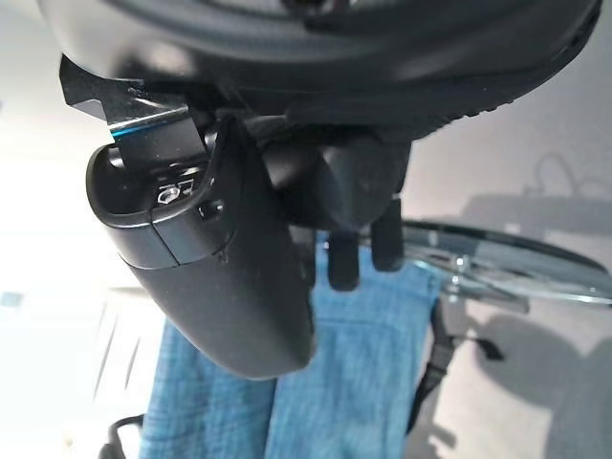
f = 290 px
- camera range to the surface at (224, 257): 2.5 in
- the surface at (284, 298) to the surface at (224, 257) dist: 0.9 in
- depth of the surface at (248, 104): 2.5 in
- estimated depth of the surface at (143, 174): 2.6 in
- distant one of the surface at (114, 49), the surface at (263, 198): The surface at (263, 198)
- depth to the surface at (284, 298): 3.1 in
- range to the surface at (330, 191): 3.1 in
